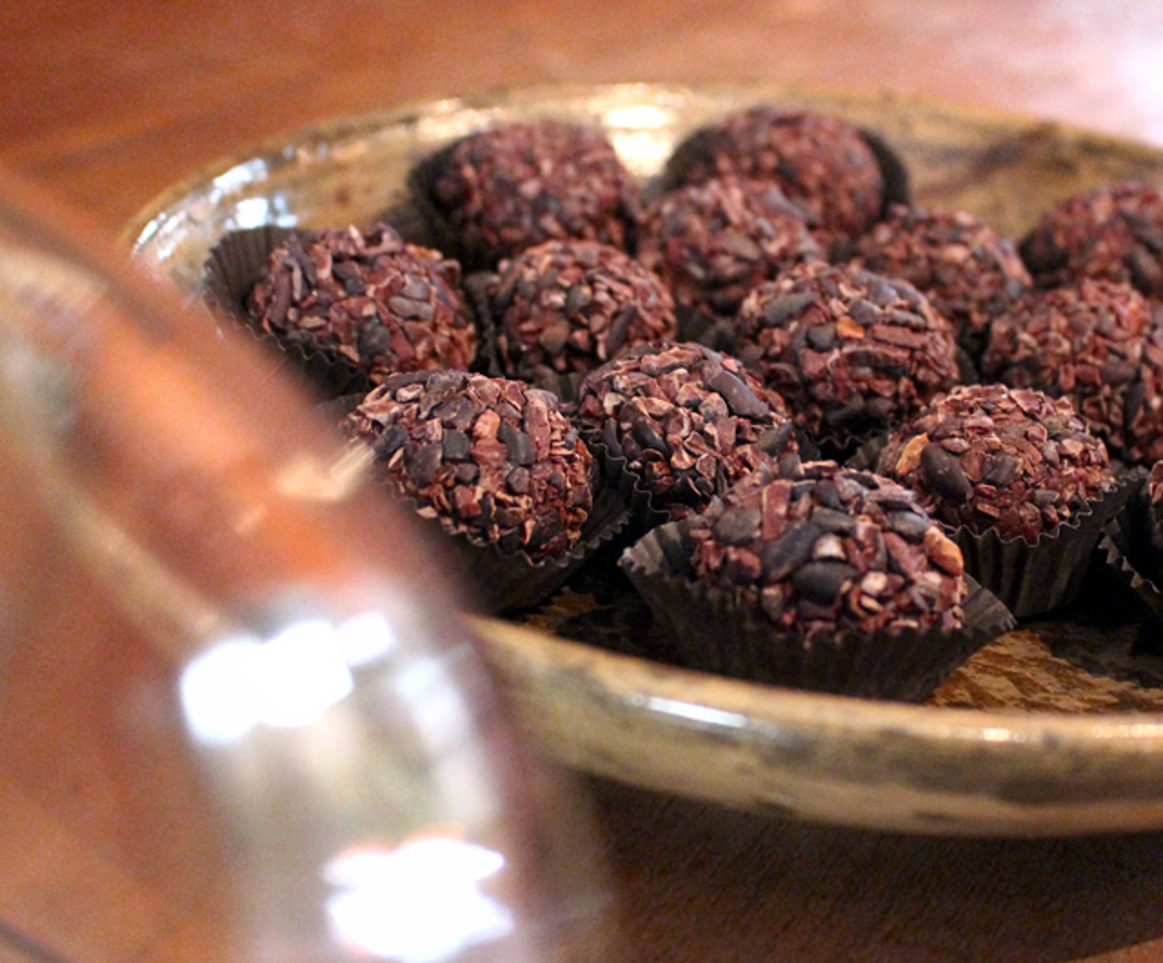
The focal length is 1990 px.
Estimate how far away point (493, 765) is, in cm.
12.2
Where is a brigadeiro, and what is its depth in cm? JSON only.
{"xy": [816, 585], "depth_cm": 21.0}
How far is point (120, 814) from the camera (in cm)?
12.0
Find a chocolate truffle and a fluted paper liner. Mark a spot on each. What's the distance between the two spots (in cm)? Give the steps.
Chocolate truffle: at (829, 553), depth ≈ 21.1 cm
Fluted paper liner: at (795, 655), depth ≈ 21.0 cm
Difference across the image ≈ 1.1 cm
Depth difference = 21.1 − 21.0 = 0.1 cm
Total distance = √(difference across the image² + depth difference²) = √(1.1² + 0.1²) = 1.1 cm
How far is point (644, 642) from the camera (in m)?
0.233
